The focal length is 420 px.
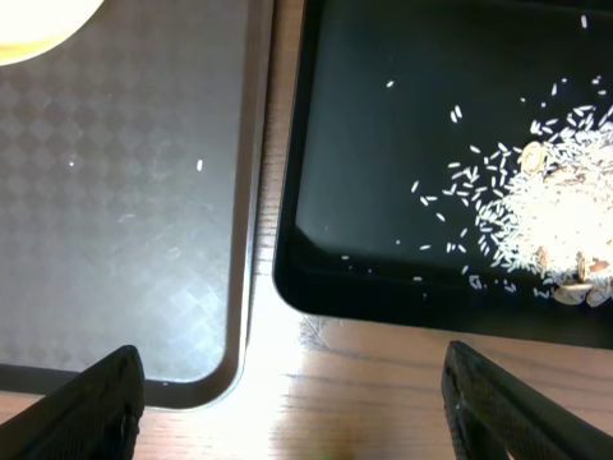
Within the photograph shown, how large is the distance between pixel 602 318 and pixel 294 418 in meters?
0.221

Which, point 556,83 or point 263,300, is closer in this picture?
point 556,83

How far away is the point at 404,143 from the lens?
245mm

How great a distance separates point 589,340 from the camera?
0.831 feet

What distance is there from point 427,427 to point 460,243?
15.2 cm

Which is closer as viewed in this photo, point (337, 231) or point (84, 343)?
point (337, 231)

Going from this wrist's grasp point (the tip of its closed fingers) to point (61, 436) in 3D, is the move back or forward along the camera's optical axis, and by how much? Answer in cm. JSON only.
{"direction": "back", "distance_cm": 3.3}

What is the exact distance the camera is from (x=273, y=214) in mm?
258

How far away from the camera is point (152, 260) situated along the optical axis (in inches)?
10.51

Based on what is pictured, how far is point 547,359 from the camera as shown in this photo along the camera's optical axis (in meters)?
0.300

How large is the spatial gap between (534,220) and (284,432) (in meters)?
0.233

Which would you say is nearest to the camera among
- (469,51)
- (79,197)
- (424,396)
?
(469,51)

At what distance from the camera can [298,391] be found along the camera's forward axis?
1.006ft

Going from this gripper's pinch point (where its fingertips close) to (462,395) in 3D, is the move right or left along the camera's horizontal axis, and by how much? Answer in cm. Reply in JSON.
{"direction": "right", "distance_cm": 3.7}

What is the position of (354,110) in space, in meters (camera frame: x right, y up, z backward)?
(0.027, 0.068, -0.238)

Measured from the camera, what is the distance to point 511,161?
0.249 metres

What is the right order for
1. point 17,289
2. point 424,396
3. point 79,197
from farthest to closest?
point 424,396, point 17,289, point 79,197

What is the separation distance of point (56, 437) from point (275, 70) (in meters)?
0.209

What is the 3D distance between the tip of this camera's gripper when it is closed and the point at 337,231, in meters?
0.173

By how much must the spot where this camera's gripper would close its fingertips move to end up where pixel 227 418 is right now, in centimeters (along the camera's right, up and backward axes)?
(-5.5, -11.0, -21.9)

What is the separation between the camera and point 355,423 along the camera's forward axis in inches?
12.49

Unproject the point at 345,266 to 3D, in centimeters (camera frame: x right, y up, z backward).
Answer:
(2.5, -2.3, -27.0)

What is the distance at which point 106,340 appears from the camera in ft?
0.942

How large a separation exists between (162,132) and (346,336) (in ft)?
0.594

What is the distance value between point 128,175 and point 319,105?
123mm

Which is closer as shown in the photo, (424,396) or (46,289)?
(46,289)

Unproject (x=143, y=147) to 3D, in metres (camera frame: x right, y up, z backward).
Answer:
(-0.098, 0.049, -0.243)
